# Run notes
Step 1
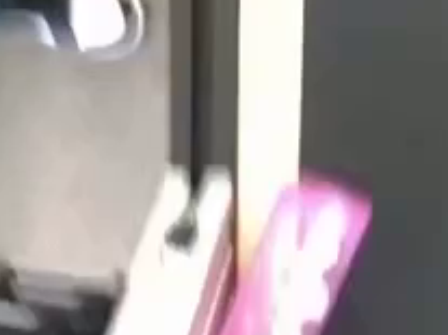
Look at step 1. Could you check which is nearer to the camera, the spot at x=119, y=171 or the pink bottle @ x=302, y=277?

pink bottle @ x=302, y=277

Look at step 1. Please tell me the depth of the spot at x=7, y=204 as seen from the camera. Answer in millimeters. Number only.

1087

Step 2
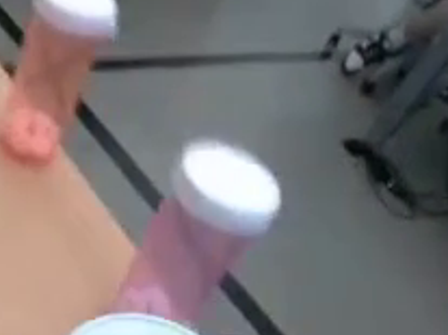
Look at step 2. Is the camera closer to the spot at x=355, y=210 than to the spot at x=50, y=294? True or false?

False.

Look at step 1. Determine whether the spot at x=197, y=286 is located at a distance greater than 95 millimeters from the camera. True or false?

True.

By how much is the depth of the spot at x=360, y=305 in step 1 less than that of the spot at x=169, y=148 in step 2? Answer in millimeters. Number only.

2042

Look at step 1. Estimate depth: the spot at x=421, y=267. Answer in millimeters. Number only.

185

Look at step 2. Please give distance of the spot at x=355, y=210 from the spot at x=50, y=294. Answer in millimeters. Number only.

2276

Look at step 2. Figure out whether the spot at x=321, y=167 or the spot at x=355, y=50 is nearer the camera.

spot at x=321, y=167

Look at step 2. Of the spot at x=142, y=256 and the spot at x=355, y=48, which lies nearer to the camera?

spot at x=142, y=256

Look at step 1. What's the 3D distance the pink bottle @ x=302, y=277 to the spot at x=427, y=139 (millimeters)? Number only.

46

